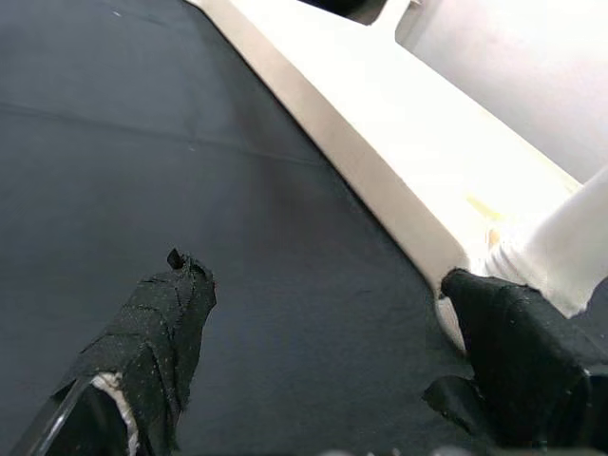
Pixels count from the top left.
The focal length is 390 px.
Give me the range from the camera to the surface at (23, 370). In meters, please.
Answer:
0.110 meters
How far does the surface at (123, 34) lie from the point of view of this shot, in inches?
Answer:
11.6 inches
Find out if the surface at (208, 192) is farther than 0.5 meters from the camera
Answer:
no
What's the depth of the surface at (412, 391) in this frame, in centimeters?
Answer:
16.1 centimeters
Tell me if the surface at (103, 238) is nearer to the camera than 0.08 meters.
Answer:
no
